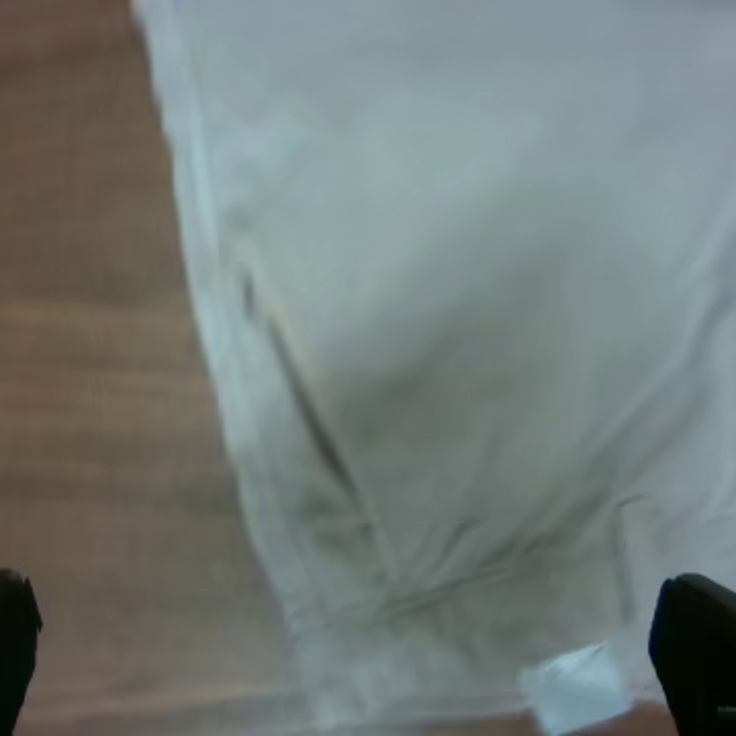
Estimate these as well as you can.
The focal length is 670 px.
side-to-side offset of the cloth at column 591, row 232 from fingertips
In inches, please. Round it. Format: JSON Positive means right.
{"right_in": 4}
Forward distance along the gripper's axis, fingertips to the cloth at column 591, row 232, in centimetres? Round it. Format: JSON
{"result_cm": 18}
